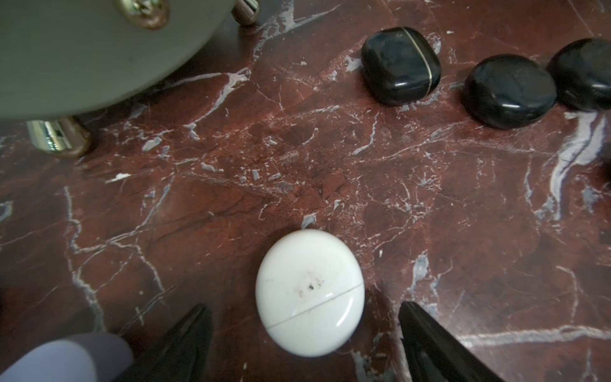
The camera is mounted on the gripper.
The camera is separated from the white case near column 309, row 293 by 0.091 m.
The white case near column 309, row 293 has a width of 0.048 m.
